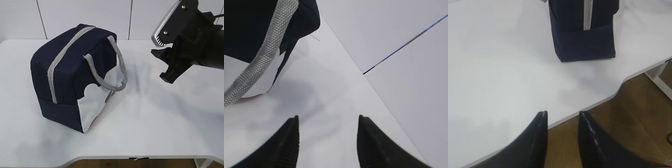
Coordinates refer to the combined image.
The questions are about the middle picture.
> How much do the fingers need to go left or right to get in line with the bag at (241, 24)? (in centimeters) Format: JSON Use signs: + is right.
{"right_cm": -7.9}
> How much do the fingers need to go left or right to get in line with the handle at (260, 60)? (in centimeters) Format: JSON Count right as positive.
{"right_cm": -6.2}
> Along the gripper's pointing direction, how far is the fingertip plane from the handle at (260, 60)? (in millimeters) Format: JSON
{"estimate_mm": 84}
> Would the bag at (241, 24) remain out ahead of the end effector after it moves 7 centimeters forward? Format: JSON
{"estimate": true}
